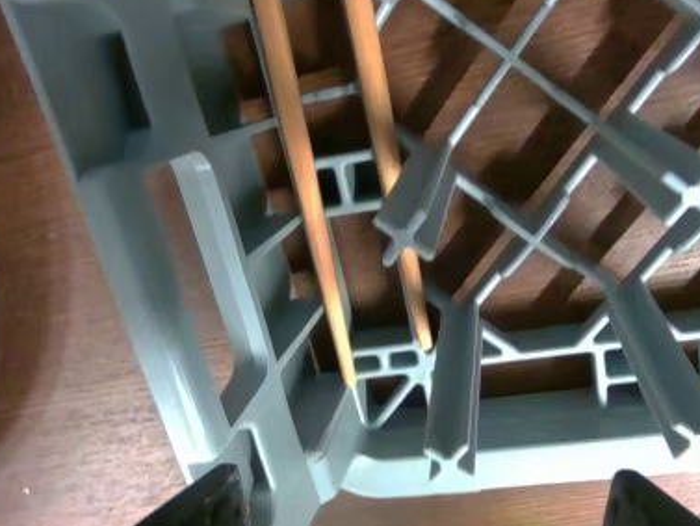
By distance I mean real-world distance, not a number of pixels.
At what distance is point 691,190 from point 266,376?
113mm

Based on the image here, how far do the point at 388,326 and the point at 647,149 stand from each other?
12.3 centimetres

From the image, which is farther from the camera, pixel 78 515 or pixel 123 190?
pixel 78 515

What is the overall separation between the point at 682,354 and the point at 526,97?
93 mm

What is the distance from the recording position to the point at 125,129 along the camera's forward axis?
0.13 m

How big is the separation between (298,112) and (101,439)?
183mm

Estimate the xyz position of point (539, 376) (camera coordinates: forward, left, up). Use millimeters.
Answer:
(218, -71, -42)

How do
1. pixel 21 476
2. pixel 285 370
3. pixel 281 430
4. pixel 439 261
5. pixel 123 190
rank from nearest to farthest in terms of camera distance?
pixel 123 190
pixel 281 430
pixel 285 370
pixel 439 261
pixel 21 476

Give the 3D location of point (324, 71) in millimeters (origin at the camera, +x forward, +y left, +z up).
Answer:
(198, 8, 62)

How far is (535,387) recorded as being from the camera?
22.0 cm

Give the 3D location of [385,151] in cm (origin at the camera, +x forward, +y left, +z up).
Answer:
(18.0, -1.1, 3.3)

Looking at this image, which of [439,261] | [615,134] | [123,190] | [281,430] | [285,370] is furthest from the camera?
[439,261]

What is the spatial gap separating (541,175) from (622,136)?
0.06 metres

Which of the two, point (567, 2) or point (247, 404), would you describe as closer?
point (247, 404)

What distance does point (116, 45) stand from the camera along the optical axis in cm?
12.9

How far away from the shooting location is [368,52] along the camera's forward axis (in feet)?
0.56

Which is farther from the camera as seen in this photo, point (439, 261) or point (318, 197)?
point (439, 261)

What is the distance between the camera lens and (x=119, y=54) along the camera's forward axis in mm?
130

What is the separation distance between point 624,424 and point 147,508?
0.22 metres

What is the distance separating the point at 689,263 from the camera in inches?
7.65

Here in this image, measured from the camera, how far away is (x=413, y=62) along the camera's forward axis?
0.19 meters

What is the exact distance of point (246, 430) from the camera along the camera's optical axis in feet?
0.51

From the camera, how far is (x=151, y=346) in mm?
128
